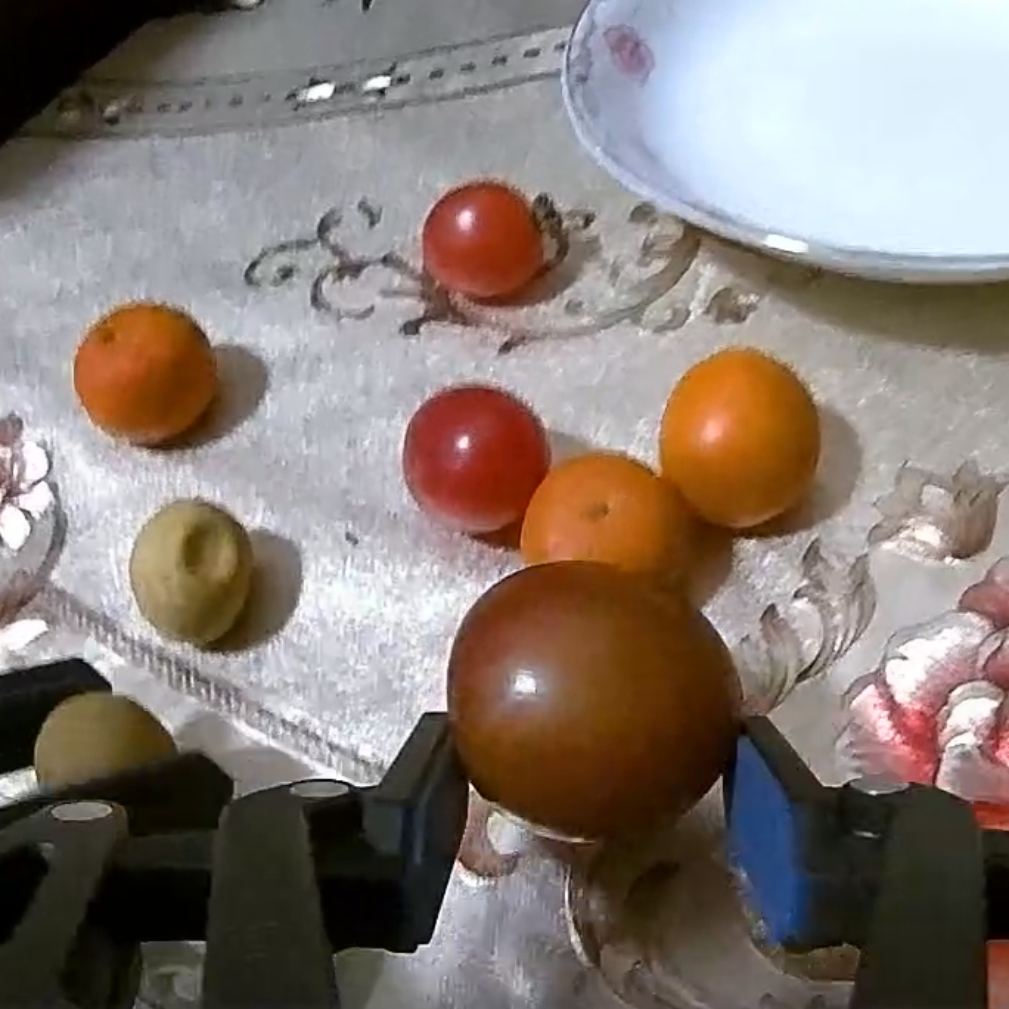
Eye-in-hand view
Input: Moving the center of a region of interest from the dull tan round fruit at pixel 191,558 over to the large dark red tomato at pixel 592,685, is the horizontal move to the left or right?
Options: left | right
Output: right
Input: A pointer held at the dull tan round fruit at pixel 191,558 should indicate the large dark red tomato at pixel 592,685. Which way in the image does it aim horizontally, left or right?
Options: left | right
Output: right
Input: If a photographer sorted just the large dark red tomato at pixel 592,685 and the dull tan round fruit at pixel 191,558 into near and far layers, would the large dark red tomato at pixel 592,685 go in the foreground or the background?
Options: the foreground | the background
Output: the foreground
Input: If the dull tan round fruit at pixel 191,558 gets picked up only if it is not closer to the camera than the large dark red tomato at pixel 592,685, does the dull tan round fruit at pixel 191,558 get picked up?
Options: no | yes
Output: yes
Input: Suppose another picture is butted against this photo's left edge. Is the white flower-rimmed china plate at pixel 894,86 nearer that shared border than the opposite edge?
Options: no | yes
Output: no
